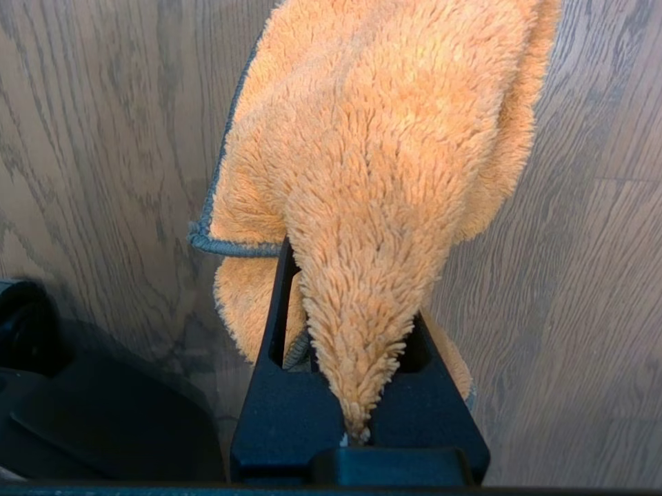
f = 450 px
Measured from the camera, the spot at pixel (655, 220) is 47.0 centimeters away.
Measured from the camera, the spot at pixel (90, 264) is 49.1 centimeters away.
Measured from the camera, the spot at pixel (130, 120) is 42.3 centimeters away.
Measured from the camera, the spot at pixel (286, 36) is 12.2 centimeters away.
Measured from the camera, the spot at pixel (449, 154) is 8.7 centimeters away.
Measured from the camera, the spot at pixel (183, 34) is 39.2 centimeters away.
